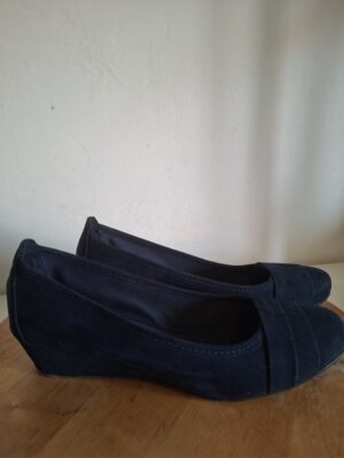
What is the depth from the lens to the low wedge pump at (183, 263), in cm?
29.7
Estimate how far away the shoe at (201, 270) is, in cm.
29.7
